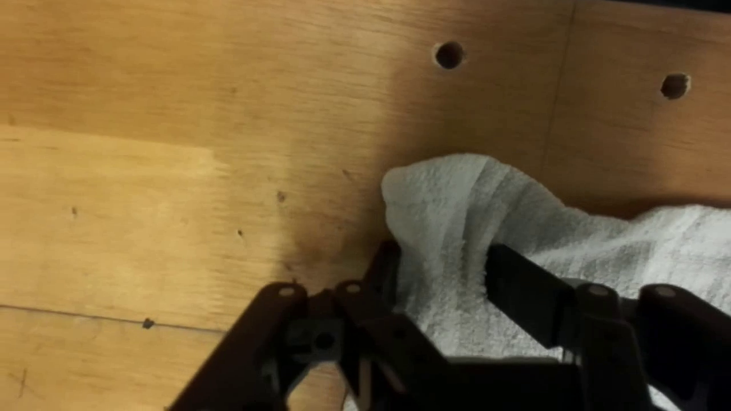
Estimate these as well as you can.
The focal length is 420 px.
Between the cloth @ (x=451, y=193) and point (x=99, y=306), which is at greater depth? point (x=99, y=306)
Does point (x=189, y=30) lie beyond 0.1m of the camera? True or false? true
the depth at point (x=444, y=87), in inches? 6.0in
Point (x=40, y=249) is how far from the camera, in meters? 0.171m
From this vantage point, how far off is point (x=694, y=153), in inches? 6.1in
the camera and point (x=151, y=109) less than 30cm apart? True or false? true
